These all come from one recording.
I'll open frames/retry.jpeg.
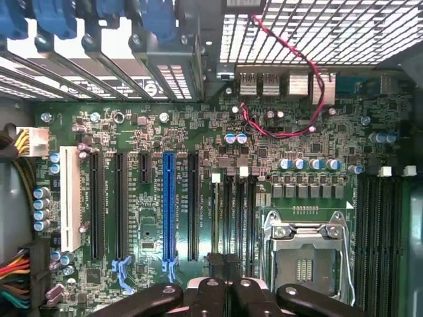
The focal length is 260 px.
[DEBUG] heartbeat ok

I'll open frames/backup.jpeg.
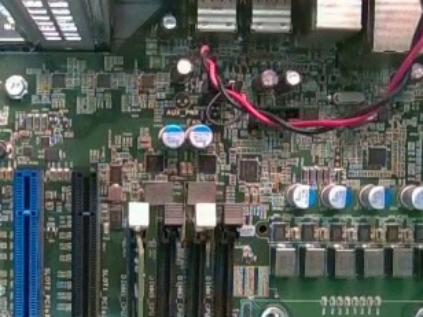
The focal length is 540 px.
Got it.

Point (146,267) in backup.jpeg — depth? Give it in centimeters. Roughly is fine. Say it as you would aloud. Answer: Nineteen centimetres.
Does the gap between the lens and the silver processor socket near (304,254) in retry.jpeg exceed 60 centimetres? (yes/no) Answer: No.
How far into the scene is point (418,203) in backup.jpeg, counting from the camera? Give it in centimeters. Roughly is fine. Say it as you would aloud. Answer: Twenty centimetres.
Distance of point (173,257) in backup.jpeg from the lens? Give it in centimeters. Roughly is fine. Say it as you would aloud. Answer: Nineteen centimetres.
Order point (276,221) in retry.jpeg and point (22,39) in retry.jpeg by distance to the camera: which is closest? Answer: Point (22,39) in retry.jpeg.
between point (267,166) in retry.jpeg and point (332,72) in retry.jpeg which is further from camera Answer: Point (267,166) in retry.jpeg.
